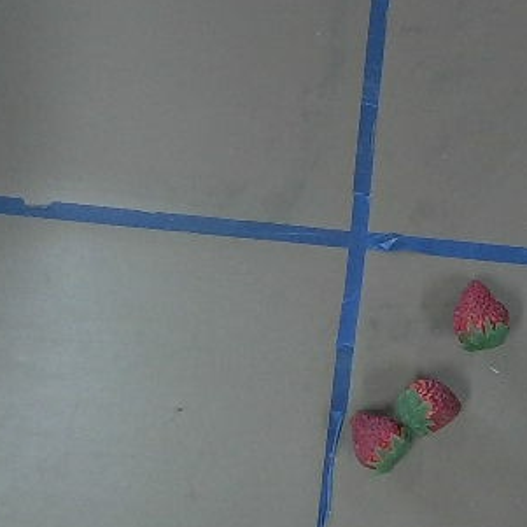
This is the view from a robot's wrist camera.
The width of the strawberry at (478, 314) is 33 millimeters.
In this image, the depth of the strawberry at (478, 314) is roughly 445 millimeters.
